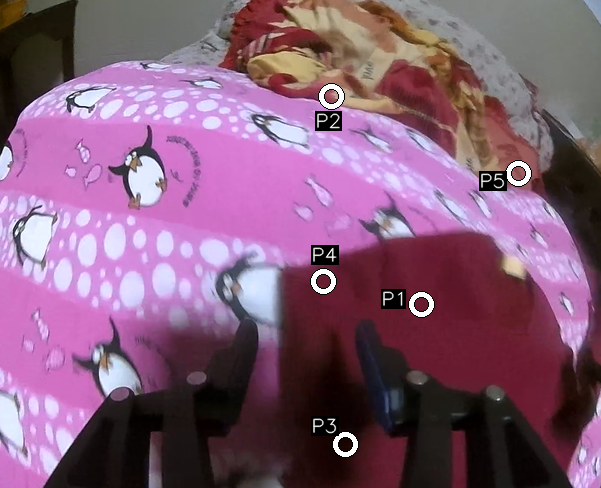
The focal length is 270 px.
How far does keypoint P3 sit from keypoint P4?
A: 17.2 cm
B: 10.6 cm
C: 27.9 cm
B
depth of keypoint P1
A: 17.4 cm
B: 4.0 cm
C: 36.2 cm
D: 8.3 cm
A
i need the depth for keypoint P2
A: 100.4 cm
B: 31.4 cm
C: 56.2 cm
B
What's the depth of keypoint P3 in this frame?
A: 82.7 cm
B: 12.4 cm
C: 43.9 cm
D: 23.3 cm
B
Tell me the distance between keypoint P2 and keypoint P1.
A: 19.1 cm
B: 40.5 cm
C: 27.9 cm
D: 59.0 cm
C
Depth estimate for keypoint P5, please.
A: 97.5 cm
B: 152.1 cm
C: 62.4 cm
C
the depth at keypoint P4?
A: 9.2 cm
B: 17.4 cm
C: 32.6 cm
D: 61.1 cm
B
